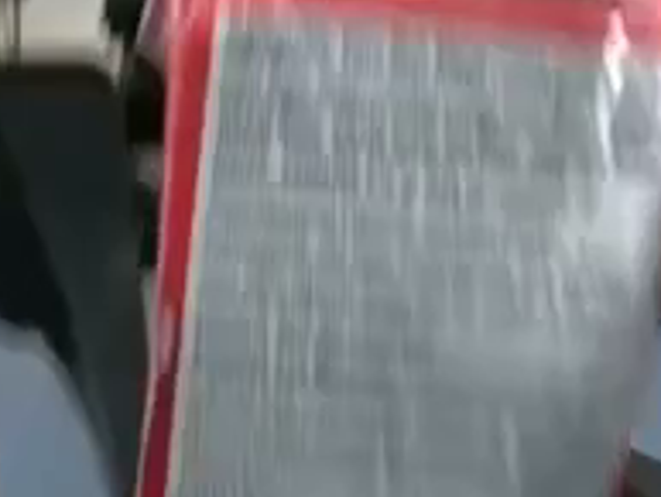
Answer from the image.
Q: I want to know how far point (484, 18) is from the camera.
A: 8.3 centimeters.
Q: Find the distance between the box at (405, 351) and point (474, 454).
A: 1.0 centimeters.
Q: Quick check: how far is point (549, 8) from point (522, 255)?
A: 1.8 centimeters.
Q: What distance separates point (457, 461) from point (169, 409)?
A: 2.3 centimeters.
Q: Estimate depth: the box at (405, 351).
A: 8.6 centimeters.
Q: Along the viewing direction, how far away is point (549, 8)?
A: 8.4 centimeters.
